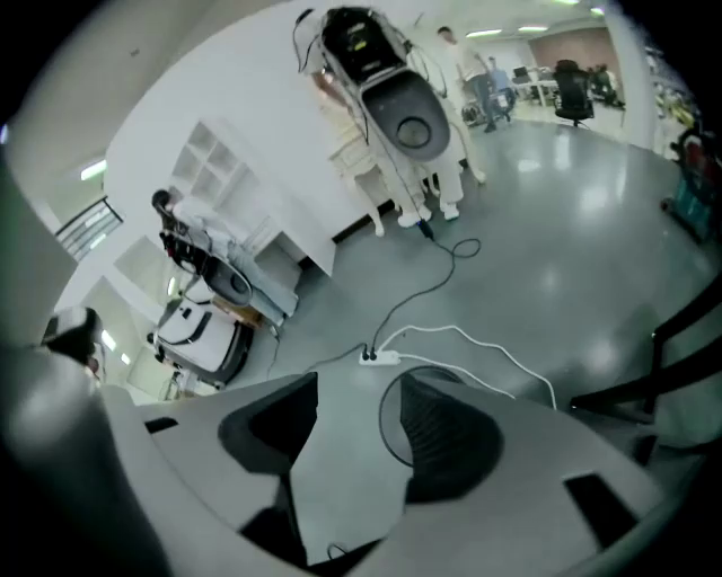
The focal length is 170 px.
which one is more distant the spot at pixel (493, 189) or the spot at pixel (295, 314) the spot at pixel (295, 314)
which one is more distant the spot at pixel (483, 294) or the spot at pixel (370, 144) the spot at pixel (370, 144)
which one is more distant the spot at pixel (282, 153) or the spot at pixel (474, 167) the spot at pixel (282, 153)
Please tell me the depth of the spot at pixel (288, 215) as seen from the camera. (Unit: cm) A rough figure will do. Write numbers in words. one hundred thirty-three centimetres
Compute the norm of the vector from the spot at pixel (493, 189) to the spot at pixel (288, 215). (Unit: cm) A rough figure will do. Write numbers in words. one hundred sixty-three centimetres
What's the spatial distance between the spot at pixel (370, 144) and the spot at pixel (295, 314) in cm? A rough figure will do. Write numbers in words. one hundred forty-nine centimetres
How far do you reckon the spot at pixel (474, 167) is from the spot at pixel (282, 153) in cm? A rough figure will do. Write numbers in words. one hundred sixty-three centimetres
